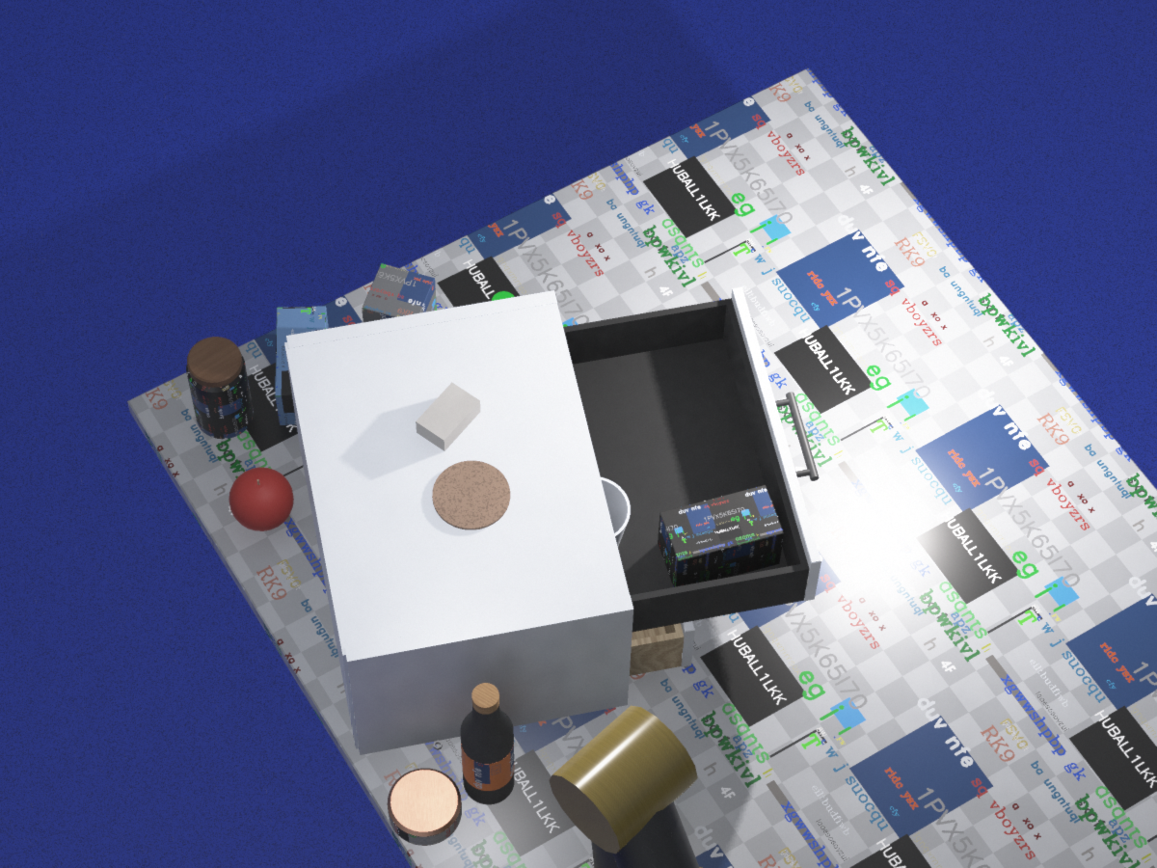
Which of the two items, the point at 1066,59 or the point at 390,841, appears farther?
the point at 1066,59

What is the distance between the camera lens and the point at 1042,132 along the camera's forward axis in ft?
15.708

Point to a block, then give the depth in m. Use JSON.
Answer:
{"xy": [447, 417], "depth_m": 3.141}

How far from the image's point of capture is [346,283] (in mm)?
4608

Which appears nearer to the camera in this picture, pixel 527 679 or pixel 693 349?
pixel 527 679

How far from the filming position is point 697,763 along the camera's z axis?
3219mm

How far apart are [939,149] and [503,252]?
140.5cm

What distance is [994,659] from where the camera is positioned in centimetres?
329.4

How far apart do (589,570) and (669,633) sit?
8.80 inches

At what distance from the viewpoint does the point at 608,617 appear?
305.0cm

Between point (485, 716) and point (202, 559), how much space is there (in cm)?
141.0

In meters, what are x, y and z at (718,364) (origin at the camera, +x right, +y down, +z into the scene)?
(0.171, -0.085, 3.344)

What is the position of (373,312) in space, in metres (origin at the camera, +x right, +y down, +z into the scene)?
(-0.245, -0.144, 3.281)

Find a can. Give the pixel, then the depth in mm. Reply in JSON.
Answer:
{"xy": [424, 806], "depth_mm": 3149}

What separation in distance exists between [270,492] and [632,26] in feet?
6.000

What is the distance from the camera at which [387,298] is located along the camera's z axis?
129.41 inches

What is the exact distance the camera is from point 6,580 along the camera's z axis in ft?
14.149

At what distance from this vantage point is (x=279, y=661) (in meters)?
4.246
